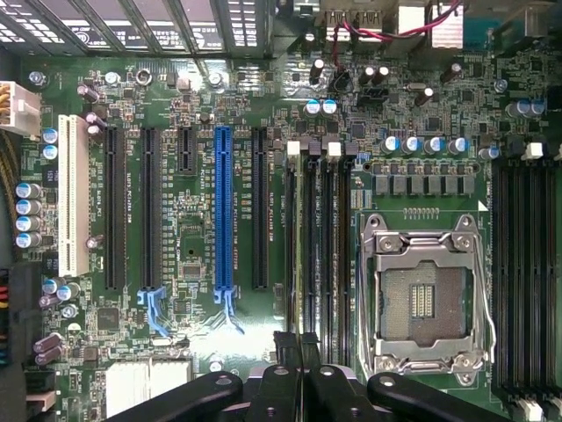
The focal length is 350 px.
point (122,115) camera range: 199mm
measured depth of point (305,316): 202mm
estimated 3D distance, the CPU socket at (426,295) to point (213,338): 128mm
